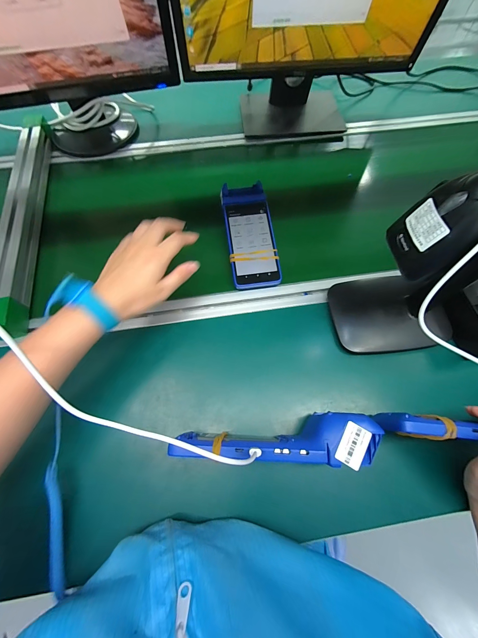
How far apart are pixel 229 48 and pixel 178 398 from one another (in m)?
0.675

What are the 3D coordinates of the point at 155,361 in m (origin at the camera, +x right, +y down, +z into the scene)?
(-0.125, 0.064, 0.372)

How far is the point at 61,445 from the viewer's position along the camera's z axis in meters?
0.288

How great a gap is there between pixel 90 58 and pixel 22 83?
5.61 inches

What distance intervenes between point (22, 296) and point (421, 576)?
1.050m

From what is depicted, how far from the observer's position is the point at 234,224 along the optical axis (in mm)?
437

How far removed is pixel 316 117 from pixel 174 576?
897 mm

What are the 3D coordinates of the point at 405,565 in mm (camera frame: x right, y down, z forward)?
(425, 630, 631)

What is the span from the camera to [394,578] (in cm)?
65.0

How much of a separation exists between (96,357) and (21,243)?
9.85 inches

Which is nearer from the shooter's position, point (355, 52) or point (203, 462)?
point (203, 462)

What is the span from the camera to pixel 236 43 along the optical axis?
0.489 m

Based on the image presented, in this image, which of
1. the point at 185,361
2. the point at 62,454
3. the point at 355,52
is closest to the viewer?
the point at 62,454

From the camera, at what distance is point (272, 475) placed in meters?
0.325

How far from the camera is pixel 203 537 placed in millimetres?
236

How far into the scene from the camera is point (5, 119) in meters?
0.555

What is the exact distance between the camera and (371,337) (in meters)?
0.378

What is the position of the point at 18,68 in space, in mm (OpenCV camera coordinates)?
(-416, -472, 465)

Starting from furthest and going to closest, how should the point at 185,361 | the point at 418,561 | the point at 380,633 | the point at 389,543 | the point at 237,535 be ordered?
the point at 389,543, the point at 418,561, the point at 185,361, the point at 237,535, the point at 380,633

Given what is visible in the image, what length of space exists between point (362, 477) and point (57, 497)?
0.359m

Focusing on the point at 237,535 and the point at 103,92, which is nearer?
the point at 237,535

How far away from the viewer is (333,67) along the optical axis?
0.544 metres
